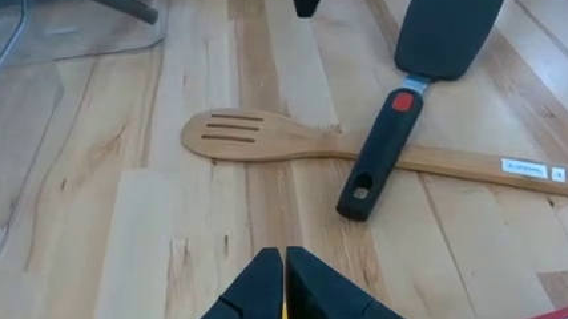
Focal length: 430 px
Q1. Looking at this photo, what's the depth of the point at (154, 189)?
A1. 0.313 meters

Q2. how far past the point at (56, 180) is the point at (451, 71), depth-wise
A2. 0.068 meters

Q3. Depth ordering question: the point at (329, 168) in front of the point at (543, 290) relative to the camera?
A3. No

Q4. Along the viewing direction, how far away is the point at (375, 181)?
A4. 0.288 meters

